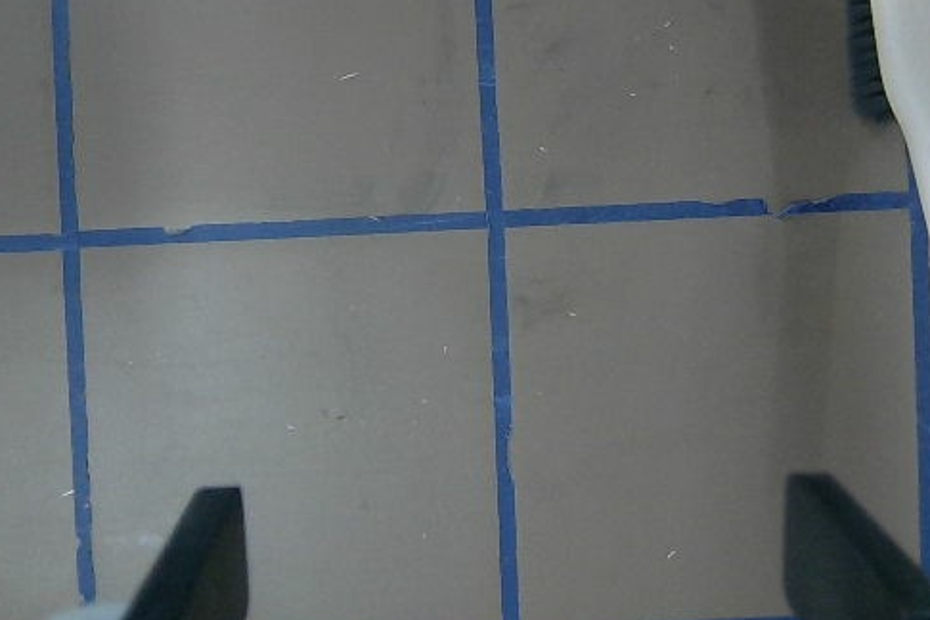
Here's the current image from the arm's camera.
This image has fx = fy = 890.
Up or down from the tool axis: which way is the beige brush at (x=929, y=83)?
Up
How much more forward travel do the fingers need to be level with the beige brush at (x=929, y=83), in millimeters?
About 298 mm
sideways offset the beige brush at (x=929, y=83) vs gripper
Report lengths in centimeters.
Right: 23.1 cm
